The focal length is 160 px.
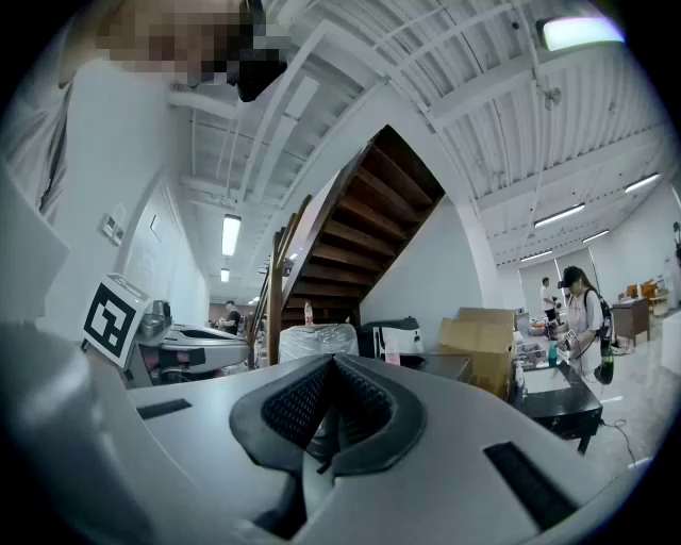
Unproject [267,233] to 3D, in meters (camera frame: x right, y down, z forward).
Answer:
(-1.057, -0.555, 2.224)

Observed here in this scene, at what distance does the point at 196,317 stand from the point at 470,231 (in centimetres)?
491.8

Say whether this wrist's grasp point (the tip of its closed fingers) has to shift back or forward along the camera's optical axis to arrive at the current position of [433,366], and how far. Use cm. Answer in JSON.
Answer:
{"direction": "forward", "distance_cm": 55.5}

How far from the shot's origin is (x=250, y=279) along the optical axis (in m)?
3.845

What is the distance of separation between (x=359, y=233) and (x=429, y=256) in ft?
3.010

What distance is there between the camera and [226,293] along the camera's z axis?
168.67 inches

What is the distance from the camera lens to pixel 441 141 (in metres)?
0.933

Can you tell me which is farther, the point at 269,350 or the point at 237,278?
the point at 237,278

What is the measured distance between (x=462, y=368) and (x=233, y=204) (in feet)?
7.416

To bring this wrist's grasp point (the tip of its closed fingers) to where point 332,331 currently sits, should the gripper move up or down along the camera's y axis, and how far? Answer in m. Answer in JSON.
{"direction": "down", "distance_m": 0.426}

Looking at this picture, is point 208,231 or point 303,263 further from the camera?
point 208,231

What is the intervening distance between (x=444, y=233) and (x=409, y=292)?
2.759 ft

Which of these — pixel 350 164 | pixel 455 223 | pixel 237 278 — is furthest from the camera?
pixel 237 278

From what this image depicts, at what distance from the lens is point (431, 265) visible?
1.771 meters

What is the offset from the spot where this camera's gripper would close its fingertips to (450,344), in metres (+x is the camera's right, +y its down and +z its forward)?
(0.832, 0.489, 0.883)

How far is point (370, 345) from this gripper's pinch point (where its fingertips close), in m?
1.733

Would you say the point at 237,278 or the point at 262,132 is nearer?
the point at 262,132

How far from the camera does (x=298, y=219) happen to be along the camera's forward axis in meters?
1.641

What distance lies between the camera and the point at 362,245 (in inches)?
67.45

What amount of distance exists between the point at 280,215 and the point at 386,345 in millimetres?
1710

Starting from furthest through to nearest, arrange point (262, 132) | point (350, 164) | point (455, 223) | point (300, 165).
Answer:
1. point (455, 223)
2. point (300, 165)
3. point (350, 164)
4. point (262, 132)

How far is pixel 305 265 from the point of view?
5.167 ft

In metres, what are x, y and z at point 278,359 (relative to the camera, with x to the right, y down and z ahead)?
(-0.727, 1.052, 1.709)

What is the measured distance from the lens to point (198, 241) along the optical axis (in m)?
2.274

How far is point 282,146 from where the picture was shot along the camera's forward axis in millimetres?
953

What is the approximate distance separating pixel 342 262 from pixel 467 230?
152.7 cm

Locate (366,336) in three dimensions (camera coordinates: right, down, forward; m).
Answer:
(0.302, 0.727, 1.686)
